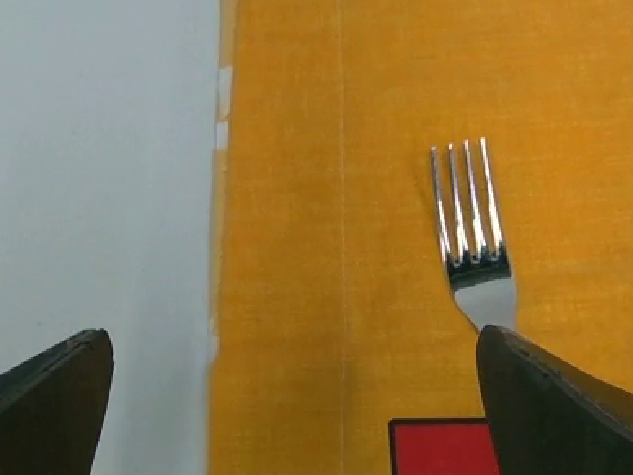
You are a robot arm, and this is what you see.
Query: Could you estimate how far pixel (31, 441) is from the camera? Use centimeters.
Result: In this image, the depth of pixel (31, 441) is roughly 10.3cm.
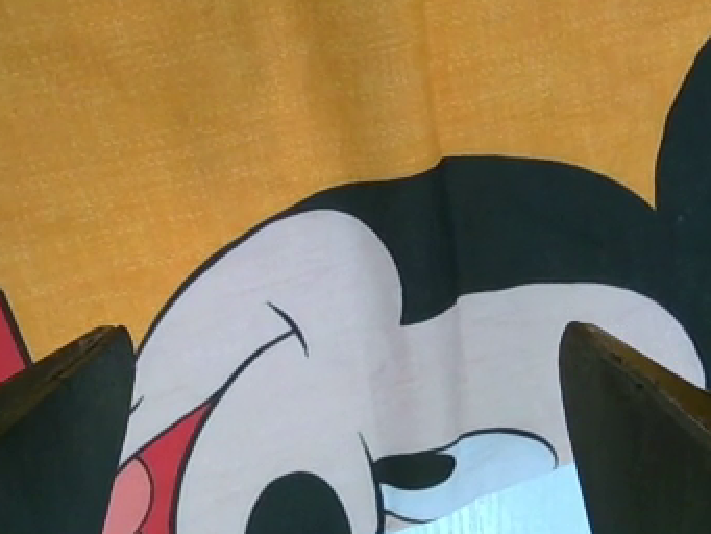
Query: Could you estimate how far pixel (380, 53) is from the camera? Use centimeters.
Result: In this image, the depth of pixel (380, 53) is roughly 23.6cm.
